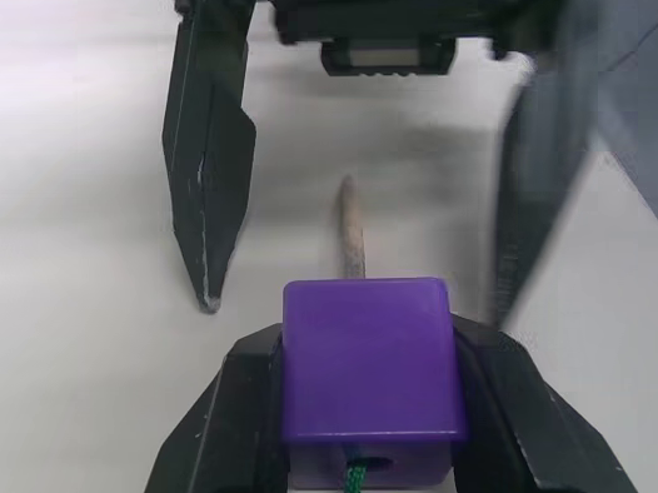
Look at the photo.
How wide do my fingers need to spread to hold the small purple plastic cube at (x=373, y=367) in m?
roughly 0.03 metres
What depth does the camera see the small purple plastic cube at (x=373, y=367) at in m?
roughly 0.08 metres
